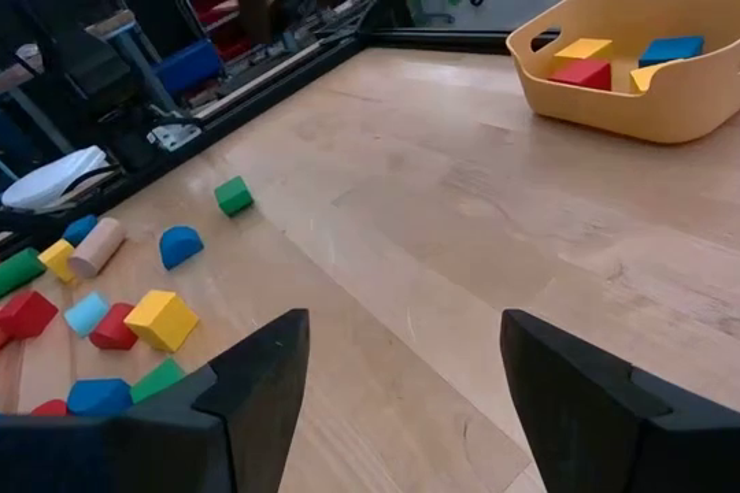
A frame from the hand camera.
the red block at pixel (111, 336) distance along gripper axis - 18 centimeters
pre-approach gripper alignment for the red cube at pixel (584, 73) - right by 15 centimeters, up by 6 centimeters
the yellow bin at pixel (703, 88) up/down offset (gripper frame) - up by 5 centimeters
the red block at pixel (111, 336) left or right of hand - left
wrist-cam end effector alignment to the green cube at pixel (158, 377) - left by 13 centimeters, down by 11 centimeters
the red block at pixel (111, 336) up/down from approach axis (gripper frame) - down by 12 centimeters
the yellow bin lateral side vs the fingertips - right
